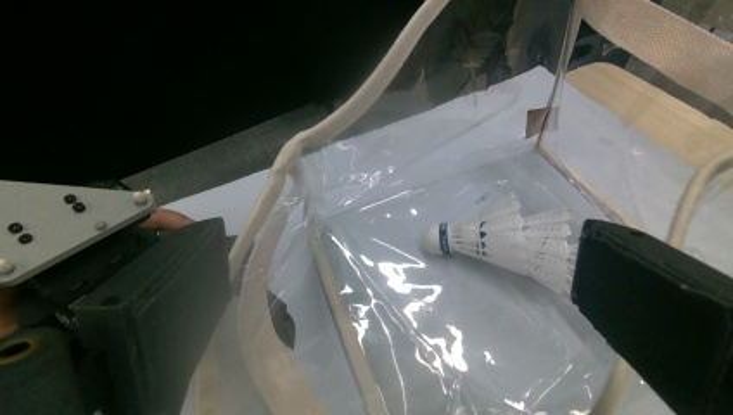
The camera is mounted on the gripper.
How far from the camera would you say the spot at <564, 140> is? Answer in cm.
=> 37.5 cm.
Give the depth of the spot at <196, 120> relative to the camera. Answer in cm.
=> 131.9 cm.
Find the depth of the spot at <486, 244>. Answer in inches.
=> 11.3 in.
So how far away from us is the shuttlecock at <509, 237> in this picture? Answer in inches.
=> 10.9 in.
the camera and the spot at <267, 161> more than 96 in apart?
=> No.
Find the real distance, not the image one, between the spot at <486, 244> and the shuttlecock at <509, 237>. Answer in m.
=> 0.019 m.
